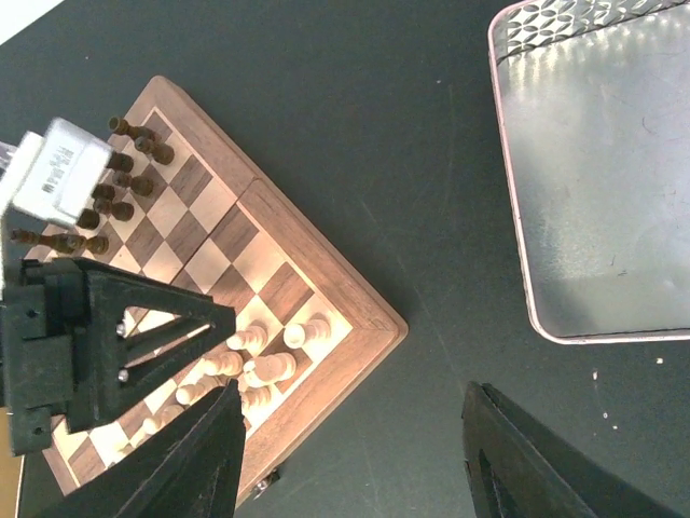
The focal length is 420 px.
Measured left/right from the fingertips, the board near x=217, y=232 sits 9.4 centimetres to the left.
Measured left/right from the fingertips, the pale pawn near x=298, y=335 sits 2.8 centimetres to the left.
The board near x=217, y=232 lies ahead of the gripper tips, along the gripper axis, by 20.3 centimetres.
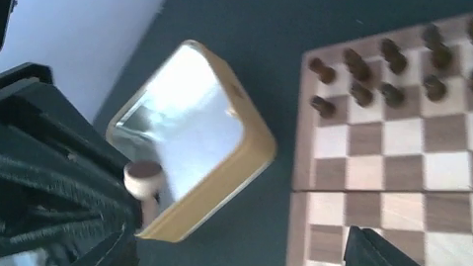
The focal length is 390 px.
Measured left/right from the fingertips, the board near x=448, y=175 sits 15.2 centimetres to the right.
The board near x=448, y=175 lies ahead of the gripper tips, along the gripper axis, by 16.2 centimetres.
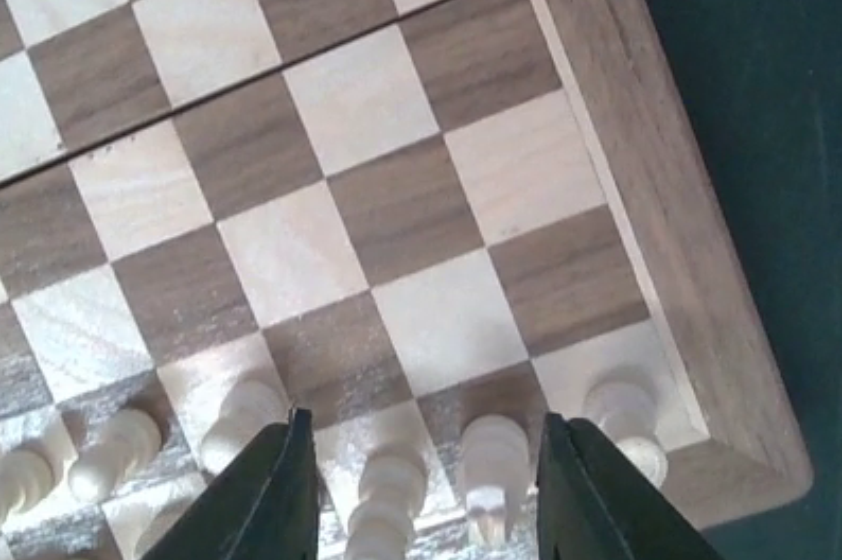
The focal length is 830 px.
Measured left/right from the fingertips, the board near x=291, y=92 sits 3.2 centimetres to the left.
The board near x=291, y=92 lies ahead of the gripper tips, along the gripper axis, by 11.9 centimetres.
